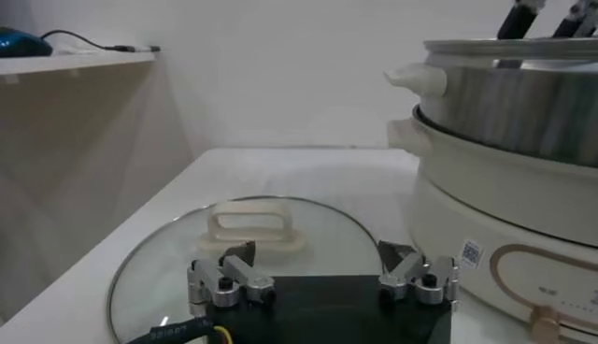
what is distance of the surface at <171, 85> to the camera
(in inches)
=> approx. 25.9 inches
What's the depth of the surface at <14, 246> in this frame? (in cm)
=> approx. 86.4 centimetres
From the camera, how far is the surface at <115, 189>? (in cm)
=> approx. 76.5 centimetres
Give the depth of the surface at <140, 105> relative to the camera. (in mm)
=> approx. 677 millimetres
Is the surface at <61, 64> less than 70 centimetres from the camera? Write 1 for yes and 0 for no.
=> 1
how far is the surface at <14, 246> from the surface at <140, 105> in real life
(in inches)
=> approx. 24.0 inches
